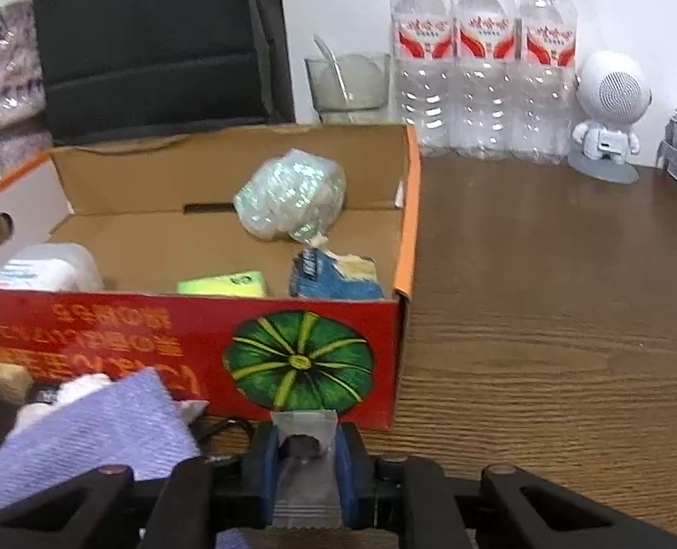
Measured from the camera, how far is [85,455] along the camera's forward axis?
0.15 meters

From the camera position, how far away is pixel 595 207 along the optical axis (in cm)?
40.1

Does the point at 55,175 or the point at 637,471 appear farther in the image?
the point at 55,175

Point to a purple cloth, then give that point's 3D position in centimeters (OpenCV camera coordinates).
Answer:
(91, 451), at (-8.8, 6.2, 15.5)

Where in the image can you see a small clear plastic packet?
(306,471)

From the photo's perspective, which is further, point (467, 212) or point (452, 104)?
point (452, 104)

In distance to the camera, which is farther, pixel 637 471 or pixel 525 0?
pixel 525 0

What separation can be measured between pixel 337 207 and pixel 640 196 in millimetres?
309

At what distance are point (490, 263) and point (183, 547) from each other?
0.973 ft

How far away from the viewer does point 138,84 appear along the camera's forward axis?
44.4 cm

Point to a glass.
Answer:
(349, 87)

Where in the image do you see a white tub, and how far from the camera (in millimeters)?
(51, 270), 257 millimeters

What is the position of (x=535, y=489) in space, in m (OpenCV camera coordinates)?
(0.036, 0.038, 0.078)

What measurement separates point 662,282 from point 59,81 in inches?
23.12

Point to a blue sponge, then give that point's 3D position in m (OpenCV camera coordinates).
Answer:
(332, 274), at (-0.003, 0.000, 0.267)

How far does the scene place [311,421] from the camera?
0.13 meters

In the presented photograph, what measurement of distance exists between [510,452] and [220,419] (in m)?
0.13

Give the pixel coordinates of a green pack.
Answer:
(225, 284)

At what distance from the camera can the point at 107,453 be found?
156 millimetres

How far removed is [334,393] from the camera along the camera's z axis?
0.643 ft

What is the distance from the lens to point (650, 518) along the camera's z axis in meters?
0.16

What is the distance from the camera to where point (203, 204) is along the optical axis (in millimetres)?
412

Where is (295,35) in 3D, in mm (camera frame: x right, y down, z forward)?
(-44, -268, 508)
